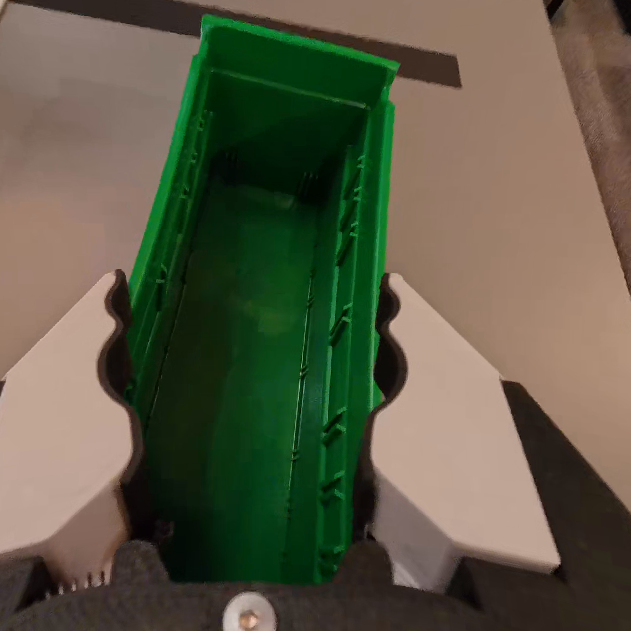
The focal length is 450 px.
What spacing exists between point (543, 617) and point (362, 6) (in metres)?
0.548

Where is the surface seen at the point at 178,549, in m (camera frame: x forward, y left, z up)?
(0.222, 0.074, -0.120)

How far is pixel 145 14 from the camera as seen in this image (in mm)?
393

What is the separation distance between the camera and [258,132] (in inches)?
10.91

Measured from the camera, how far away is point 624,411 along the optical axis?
35.5 cm

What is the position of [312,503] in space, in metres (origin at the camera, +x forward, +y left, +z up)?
(0.210, 0.005, -0.087)

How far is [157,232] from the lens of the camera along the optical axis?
175 mm

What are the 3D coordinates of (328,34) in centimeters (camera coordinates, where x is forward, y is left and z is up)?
(44.3, -0.5, 27.8)

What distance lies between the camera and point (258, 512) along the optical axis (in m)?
0.241

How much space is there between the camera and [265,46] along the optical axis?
23.1cm

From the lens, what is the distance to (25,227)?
28.5cm

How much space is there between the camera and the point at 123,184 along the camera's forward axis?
319mm

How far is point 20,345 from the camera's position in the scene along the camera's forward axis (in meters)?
0.255
